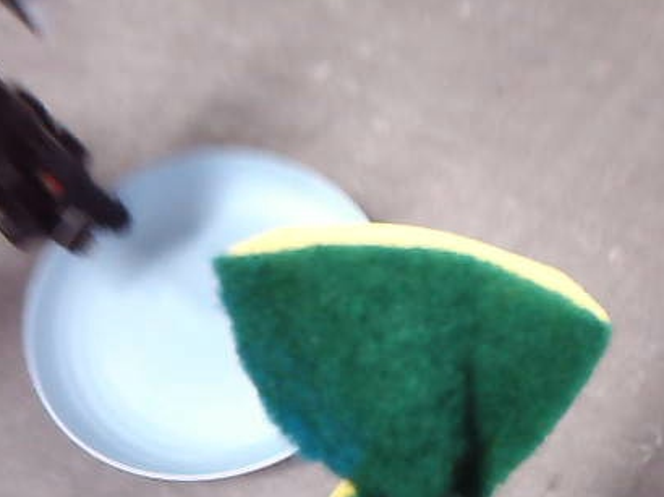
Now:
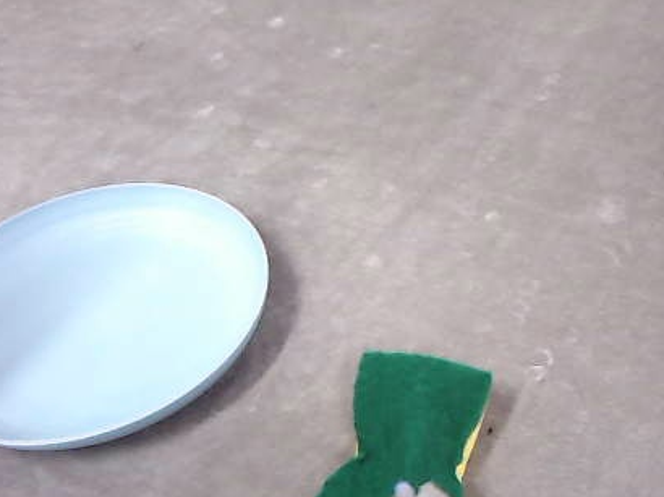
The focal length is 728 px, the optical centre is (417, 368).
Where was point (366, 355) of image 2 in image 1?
hidden
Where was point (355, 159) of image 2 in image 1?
[477, 161]
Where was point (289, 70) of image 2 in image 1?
[411, 28]
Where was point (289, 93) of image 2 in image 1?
[410, 60]
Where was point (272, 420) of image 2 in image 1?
hidden
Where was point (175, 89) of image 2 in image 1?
[289, 38]
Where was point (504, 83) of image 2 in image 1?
[644, 80]
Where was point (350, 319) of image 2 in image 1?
hidden
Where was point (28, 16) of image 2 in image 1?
out of view
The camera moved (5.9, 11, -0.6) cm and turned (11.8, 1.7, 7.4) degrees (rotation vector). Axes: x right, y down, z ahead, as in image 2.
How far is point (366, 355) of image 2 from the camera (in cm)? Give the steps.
Match in image 1: hidden, so can't triangulate
Depth ≈ 36.9 cm
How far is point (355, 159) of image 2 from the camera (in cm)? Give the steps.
Match in image 1: (477, 161)
Lens distortion: small
Corrected for the turn = (477, 161) rotated by (-11.8, -1.7, -7.4) degrees = (437, 312)
Disparity in y = 312 - 159 = 153 px
Pixels from centre = 312 - 368 = -56 px
Depth = (focal length × move down - pixels from centre × move ahead) / disparity = (728 × 11 - (-56) × (-0.6)) / 153 = (8008 - 33.6) / 153 = 7974.4 / 153 = 52.1 cm
